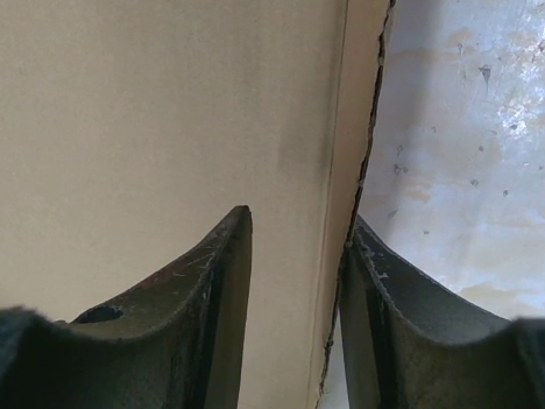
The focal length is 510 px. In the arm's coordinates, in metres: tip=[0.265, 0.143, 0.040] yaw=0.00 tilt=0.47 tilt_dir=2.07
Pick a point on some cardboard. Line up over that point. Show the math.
Cardboard: pixel (108, 6)
Going straight down, the gripper lands at: (312, 173)
Error right in the image ≈ -0.066 m
Error up in the image ≈ 0.054 m
Image right, in the arm's axes = (cos(yaw), sin(yaw)) = (cos(0.00), sin(0.00)) = (1.000, 0.000)
Image up, in the arm's axes = (-sin(yaw), cos(yaw)) = (0.000, 1.000)
Move = error right * image right + error up * image up = -0.066 * (1.000, 0.000) + 0.054 * (0.000, 1.000) = (-0.066, 0.054) m
Goal = tip + move = (0.265, 0.143) + (-0.066, 0.054) = (0.199, 0.197) m
Distance to move = sqrt((-0.066)^2 + 0.054^2) = 0.085 m
Already lined up (within 0.02 m)? 0.085 >= 0.02, so no
